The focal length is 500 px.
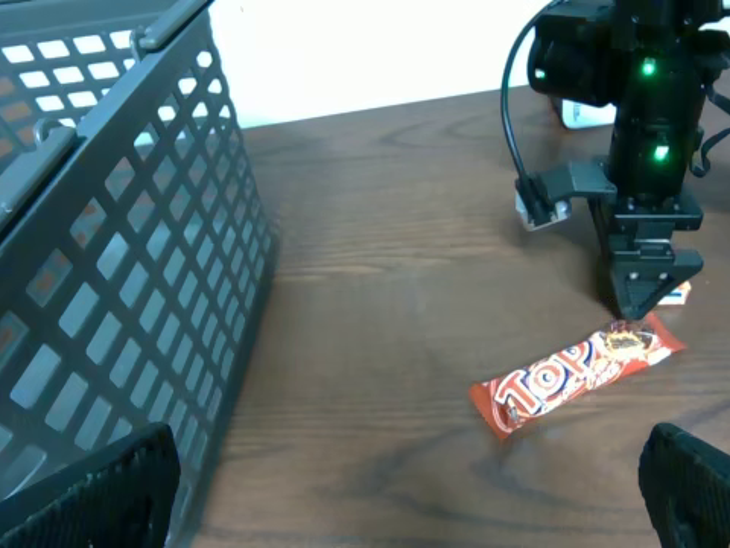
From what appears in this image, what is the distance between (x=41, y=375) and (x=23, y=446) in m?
0.03

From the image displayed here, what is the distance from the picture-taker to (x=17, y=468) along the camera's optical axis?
209 mm

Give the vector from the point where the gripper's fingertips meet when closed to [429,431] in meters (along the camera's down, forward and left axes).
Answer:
(0.091, 0.293, -0.045)

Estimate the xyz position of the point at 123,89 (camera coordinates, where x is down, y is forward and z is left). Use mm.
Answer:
(-99, 274, 128)

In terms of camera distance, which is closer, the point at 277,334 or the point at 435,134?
the point at 277,334

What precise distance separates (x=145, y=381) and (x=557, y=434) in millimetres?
288

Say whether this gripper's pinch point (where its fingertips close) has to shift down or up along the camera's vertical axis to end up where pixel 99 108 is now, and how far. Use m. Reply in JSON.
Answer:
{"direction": "up", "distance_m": 0.117}

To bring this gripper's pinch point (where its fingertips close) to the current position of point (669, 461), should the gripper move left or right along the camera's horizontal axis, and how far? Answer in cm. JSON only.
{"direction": "right", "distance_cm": 4.6}

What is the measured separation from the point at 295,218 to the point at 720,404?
0.46 meters

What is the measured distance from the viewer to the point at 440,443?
379mm

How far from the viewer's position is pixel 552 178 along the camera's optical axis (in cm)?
38.8

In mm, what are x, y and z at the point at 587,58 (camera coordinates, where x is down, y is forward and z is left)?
(-154, 338, -159)

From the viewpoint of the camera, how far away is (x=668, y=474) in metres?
0.08

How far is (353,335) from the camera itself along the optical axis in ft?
1.53

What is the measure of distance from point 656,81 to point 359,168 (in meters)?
0.40

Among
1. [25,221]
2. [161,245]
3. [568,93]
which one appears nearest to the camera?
[25,221]

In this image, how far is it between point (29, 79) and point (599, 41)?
47.8 centimetres

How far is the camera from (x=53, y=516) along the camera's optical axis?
71 millimetres

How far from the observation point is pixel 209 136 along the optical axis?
375 millimetres

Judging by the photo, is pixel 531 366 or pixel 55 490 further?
pixel 531 366

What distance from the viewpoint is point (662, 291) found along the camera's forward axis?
1.213 ft

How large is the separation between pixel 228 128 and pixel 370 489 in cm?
30.5

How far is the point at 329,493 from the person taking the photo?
37.3cm

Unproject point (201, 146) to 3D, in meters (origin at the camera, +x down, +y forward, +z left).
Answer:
(-0.091, 0.362, 0.116)

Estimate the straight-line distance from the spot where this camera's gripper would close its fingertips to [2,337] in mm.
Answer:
179

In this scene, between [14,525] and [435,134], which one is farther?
[435,134]

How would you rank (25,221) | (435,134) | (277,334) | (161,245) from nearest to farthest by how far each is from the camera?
(25,221), (161,245), (277,334), (435,134)
